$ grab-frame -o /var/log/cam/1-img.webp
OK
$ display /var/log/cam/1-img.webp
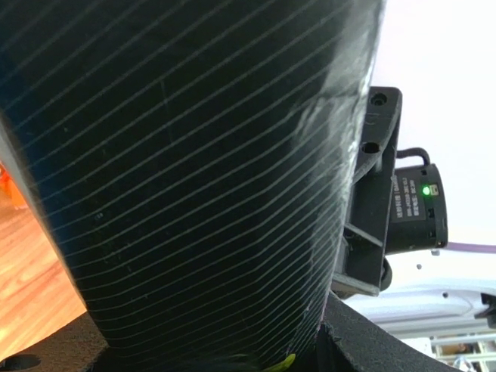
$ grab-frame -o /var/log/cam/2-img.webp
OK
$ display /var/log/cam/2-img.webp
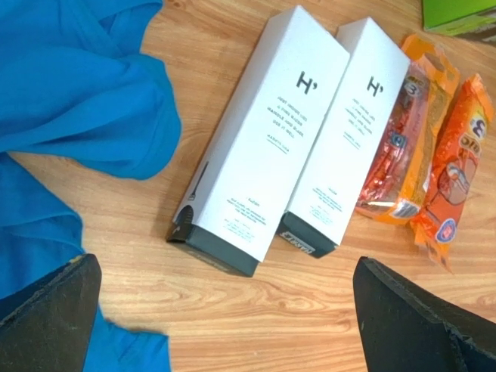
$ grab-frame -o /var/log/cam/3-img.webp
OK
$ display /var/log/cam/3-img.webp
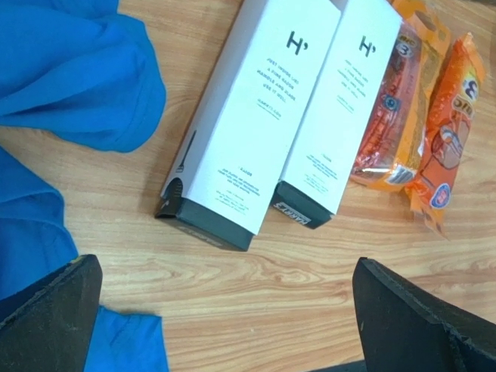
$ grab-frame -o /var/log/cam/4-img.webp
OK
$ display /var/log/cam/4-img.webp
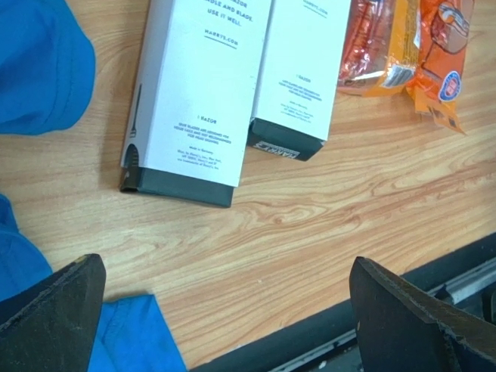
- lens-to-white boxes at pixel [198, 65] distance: 24.5 centimetres.
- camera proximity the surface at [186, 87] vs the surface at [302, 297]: The surface at [186, 87].
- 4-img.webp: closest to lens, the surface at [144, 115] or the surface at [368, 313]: The surface at [368, 313].
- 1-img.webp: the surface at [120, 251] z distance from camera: 6.8 centimetres.
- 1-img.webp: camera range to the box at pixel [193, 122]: 5.5 centimetres.
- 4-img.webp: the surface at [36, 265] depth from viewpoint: 23.0 centimetres.
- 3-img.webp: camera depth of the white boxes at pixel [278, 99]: 30.4 centimetres.
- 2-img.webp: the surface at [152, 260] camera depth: 30.8 centimetres.
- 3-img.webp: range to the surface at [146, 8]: 28.9 centimetres.
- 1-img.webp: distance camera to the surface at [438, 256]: 40.4 centimetres.
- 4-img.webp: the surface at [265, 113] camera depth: 27.1 centimetres.
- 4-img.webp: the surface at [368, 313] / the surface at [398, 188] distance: 28.0 centimetres.
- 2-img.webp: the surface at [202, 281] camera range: 32.9 centimetres.
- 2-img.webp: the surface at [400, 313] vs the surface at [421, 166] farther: The surface at [421, 166].
